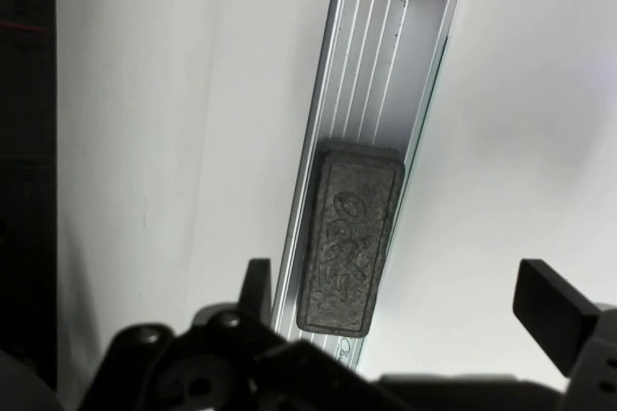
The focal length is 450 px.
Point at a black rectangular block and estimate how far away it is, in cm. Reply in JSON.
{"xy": [362, 171], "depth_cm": 26.2}
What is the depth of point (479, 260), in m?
0.268
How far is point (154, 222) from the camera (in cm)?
65.3
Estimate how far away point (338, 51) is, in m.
0.264
